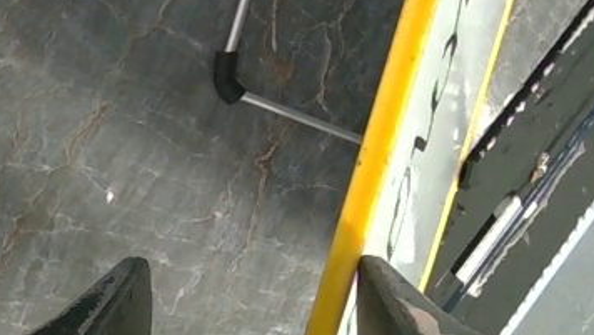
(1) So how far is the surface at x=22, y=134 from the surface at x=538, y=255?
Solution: Around 0.360 metres.
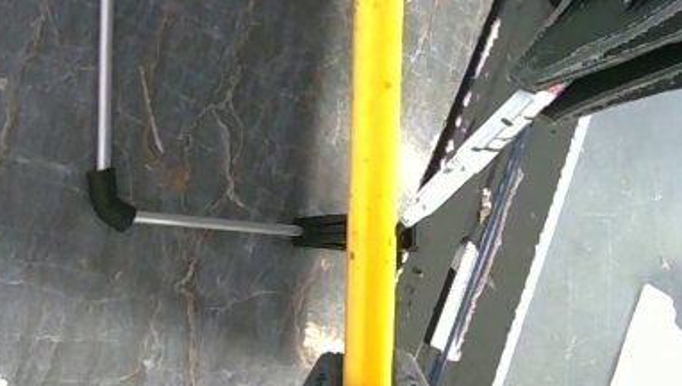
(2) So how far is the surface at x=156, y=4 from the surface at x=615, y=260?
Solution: Around 0.420 metres.
